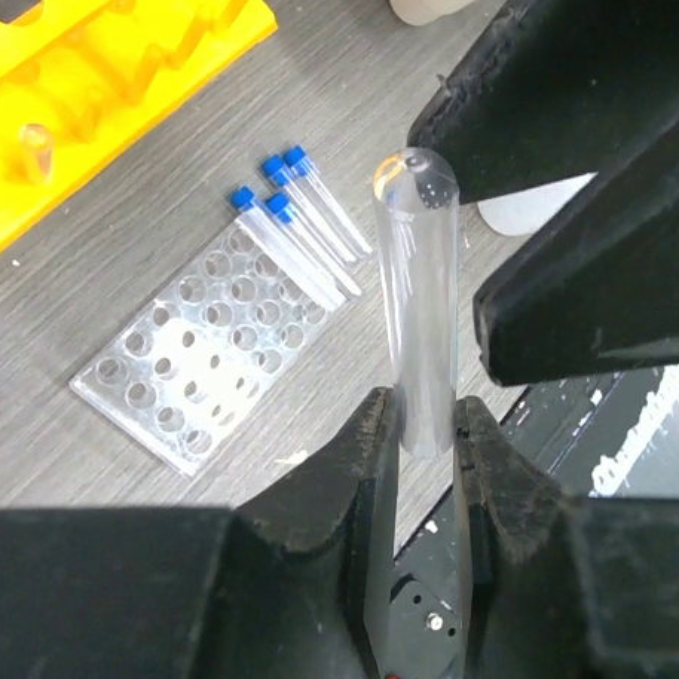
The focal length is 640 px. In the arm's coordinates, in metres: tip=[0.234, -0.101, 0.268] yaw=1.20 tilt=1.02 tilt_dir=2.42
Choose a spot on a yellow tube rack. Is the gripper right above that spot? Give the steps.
Yellow tube rack: pixel (5, 122)
Where the gripper would land: (211, 375)
Error right in the picture ≈ -0.103 m
Error up in the picture ≈ 0.125 m
Picture right, in the arm's axes = (cos(yaw), sin(yaw)) = (cos(1.20), sin(1.20)) = (0.362, 0.932)
Picture up, in the arm's axes = (-sin(yaw), cos(yaw)) = (-0.932, 0.362)
Move = error right × picture right + error up × picture up = -0.103 × (0.362, 0.932) + 0.125 × (-0.932, 0.362) = (-0.154, -0.051) m
Target = tip + move = (0.234, -0.101) + (-0.154, -0.051) = (0.080, -0.152) m
Length of the move = √((-0.154)² + (-0.051)²) = 0.162 m
Lined up (within 0.02 m)? 0.162 ≥ 0.02, so no
